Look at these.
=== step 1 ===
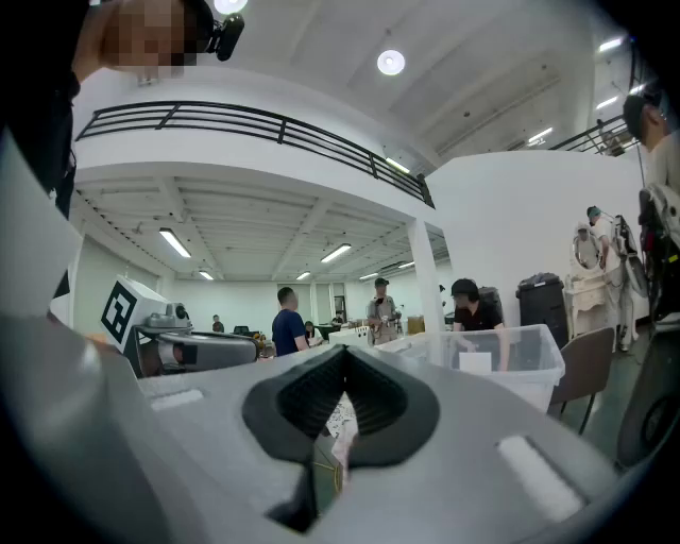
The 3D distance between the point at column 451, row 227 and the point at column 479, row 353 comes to 2.89 meters.
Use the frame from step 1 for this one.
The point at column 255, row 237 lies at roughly 2.88 meters from the camera.
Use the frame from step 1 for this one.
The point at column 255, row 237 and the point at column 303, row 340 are 2.40 meters apart.
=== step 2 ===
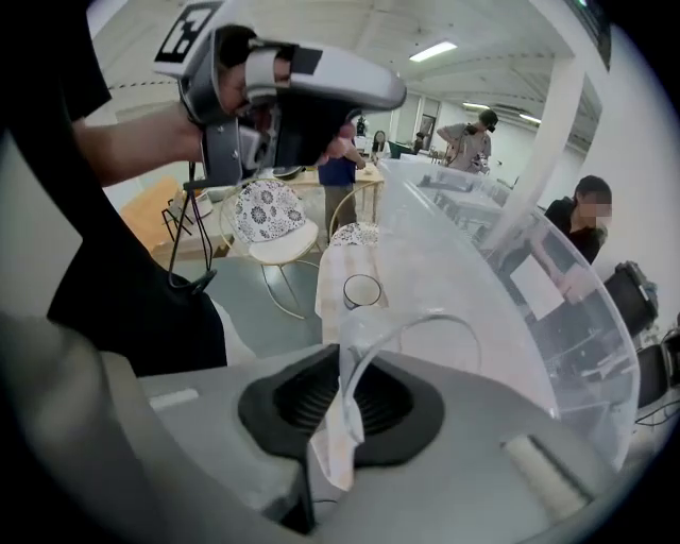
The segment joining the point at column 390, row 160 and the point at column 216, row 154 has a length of 0.34 meters.
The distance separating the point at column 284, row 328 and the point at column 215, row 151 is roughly 1.07 meters.
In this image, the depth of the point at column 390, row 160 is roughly 0.31 meters.
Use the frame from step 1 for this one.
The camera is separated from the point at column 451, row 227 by 2.75 meters.
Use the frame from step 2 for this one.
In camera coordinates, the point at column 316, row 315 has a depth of 1.06 meters.
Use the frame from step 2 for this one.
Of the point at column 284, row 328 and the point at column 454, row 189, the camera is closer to the point at column 454, row 189.
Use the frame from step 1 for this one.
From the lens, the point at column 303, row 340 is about 1.35 meters away.
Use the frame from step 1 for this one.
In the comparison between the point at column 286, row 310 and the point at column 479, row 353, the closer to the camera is the point at column 479, row 353.
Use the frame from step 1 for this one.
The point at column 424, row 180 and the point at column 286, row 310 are 3.95 meters apart.
